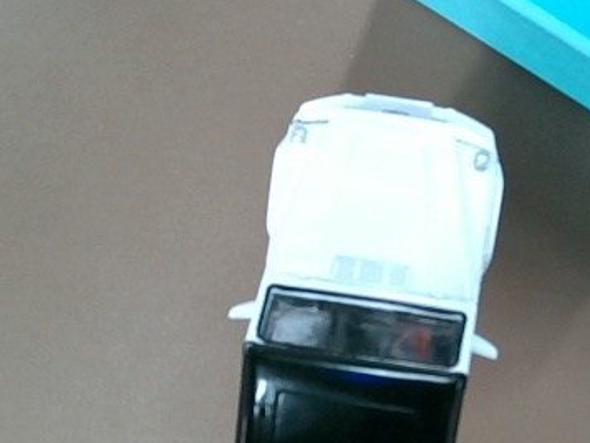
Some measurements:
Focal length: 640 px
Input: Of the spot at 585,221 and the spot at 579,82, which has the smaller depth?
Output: spot at 579,82
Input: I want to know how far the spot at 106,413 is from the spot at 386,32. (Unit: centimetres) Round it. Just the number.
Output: 21
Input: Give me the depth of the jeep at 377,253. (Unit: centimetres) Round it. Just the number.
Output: 13
